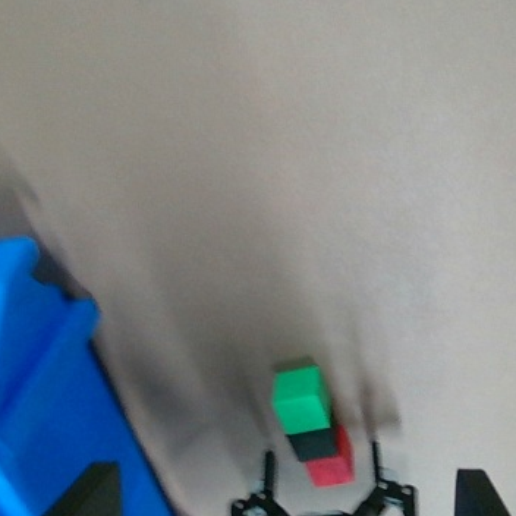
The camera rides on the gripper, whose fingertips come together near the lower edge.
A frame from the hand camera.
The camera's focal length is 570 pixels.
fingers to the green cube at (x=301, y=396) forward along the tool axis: 10.1 inches
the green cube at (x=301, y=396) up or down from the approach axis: down
